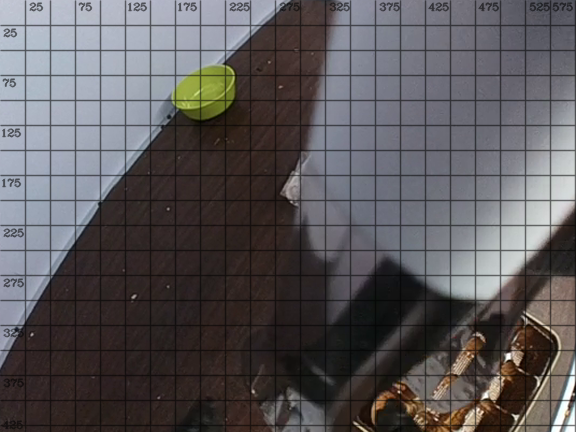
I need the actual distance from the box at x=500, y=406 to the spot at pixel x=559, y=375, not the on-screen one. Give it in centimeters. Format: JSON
{"result_cm": 8.6}
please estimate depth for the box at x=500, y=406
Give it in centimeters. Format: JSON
{"result_cm": 28.5}
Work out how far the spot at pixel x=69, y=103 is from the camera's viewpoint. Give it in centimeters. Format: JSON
{"result_cm": 46.9}
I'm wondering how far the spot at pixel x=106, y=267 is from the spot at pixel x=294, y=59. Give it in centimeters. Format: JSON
{"result_cm": 48.6}
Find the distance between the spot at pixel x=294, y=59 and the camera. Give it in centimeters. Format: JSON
{"result_cm": 63.7}
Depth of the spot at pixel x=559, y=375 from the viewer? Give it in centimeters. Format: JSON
{"result_cm": 29.1}
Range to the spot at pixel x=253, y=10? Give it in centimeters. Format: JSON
{"result_cm": 72.8}
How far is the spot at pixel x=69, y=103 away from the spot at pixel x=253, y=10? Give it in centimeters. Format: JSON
{"result_cm": 46.5}
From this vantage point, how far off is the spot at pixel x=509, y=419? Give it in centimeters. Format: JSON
{"result_cm": 25.1}
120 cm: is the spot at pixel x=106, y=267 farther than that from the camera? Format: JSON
{"result": false}
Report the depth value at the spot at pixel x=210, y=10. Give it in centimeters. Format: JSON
{"result_cm": 63.1}
